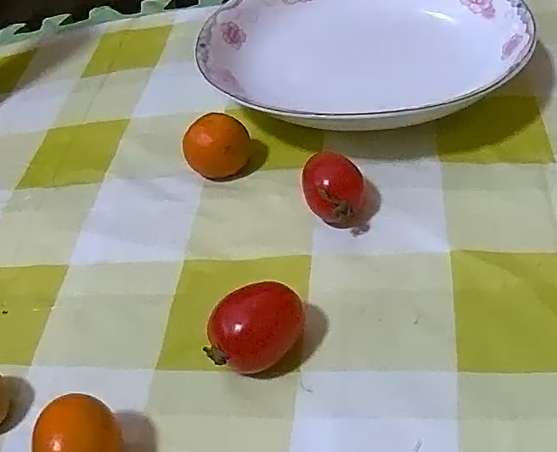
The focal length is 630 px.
Of point (413,413) and point (272,125), is the latter farther from the camera? yes
Depth reading at point (428,410) in centimetres? 20.3
In terms of depth, which comes first from the camera: point (85,69) or point (303,97)? point (303,97)
ok so point (160,313) and point (556,127), which one is further away from the camera in this shot point (556,127)
Between point (303,97) and point (272,125), what's the distance in centimetres? 2.3
Compute the norm of the vector from point (556,127) to point (85,69). I need it in centimetres. 30.1
